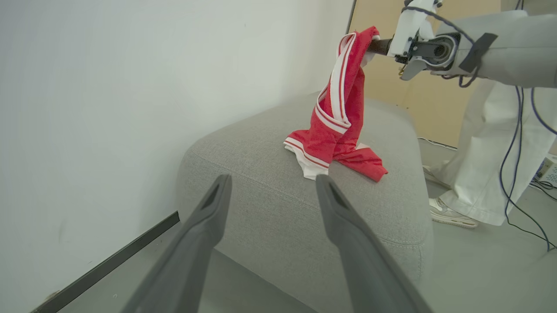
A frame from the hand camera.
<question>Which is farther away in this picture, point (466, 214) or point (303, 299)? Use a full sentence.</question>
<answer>Given point (466, 214) and point (303, 299), the farther one from the lens is point (466, 214).</answer>
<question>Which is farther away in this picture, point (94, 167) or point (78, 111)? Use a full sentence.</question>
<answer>Given point (94, 167) and point (78, 111), the farther one from the lens is point (94, 167).</answer>
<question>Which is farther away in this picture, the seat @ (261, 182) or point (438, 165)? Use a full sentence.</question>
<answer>Given the seat @ (261, 182) and point (438, 165), the farther one from the lens is point (438, 165).</answer>
